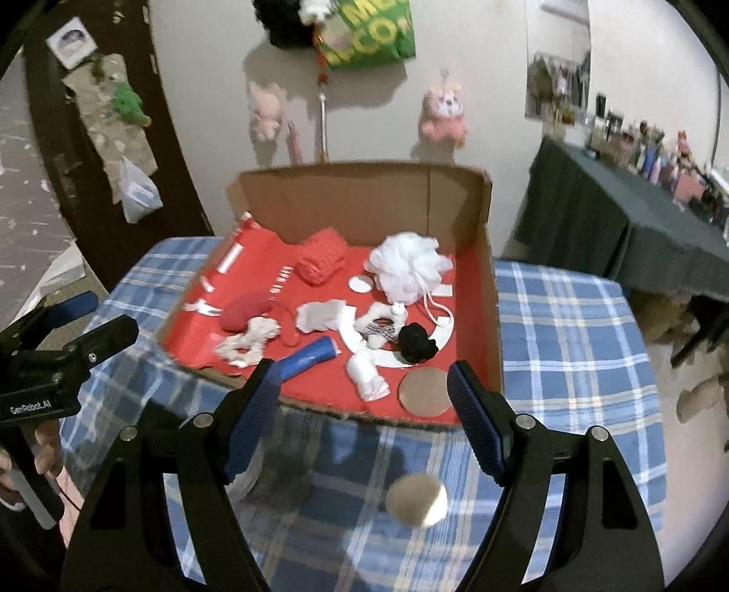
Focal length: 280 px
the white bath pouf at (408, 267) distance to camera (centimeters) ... 32.5
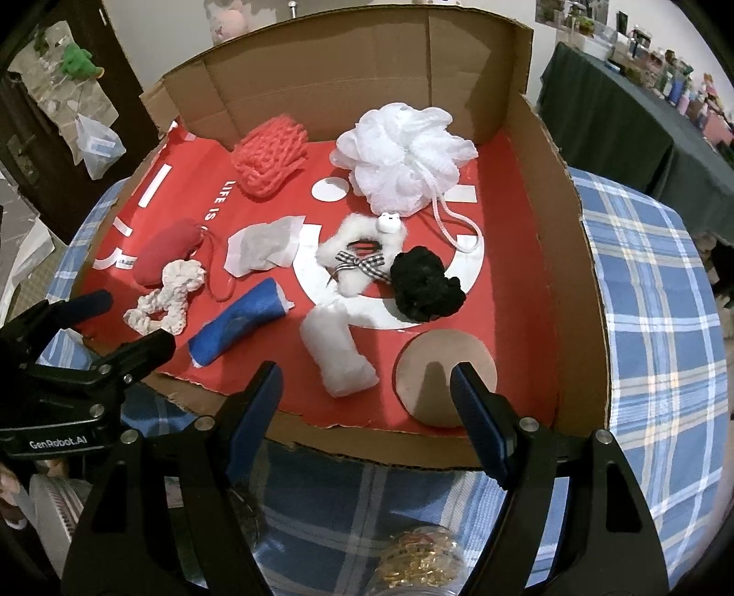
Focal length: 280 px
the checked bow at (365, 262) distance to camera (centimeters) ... 17.0
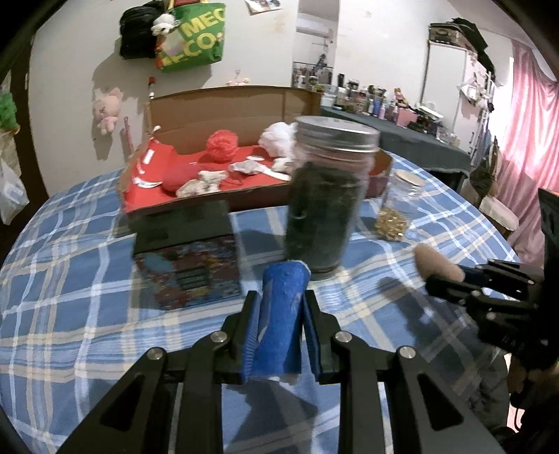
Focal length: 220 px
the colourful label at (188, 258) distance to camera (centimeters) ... 12.4
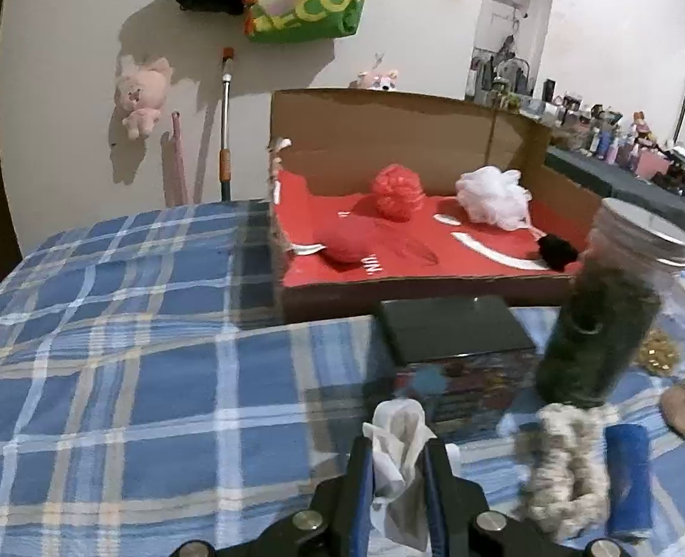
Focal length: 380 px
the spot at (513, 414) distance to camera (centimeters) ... 19.2
